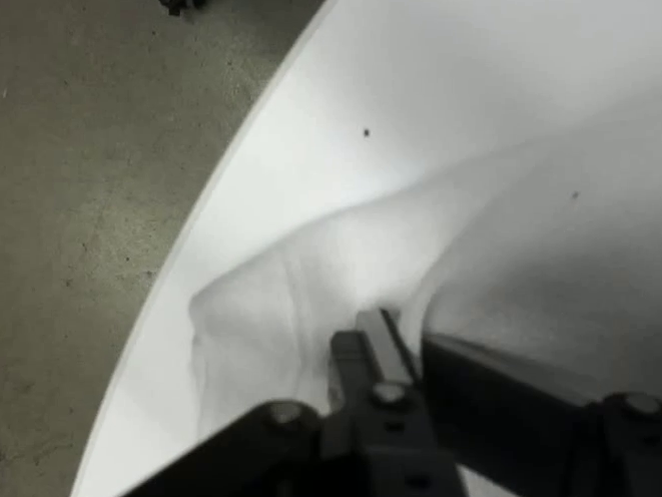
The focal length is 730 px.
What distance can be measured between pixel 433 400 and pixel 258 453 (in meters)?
0.052

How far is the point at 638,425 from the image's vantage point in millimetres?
118

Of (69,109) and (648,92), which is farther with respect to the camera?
(69,109)

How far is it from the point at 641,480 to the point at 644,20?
110mm

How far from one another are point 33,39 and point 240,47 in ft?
0.945

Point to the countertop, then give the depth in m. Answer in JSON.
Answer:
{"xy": [470, 29], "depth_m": 0.175}

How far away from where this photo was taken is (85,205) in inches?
38.28

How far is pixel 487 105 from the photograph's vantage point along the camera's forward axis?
17.7 centimetres

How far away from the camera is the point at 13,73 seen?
96.9 centimetres

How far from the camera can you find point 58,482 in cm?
103.1

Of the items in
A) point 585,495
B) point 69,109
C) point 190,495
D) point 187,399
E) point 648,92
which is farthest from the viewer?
point 69,109

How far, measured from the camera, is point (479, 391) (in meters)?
0.141

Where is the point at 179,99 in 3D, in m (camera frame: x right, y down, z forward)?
(-0.195, -0.191, 0.937)

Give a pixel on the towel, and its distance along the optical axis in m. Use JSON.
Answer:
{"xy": [622, 254], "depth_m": 0.170}

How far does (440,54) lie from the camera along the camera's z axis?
17.7 cm

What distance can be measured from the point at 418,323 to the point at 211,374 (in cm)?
5.7

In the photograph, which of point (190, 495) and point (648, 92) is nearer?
point (190, 495)

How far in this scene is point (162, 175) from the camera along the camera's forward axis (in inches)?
37.49

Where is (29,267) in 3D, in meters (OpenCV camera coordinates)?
(-0.423, 0.026, 0.996)
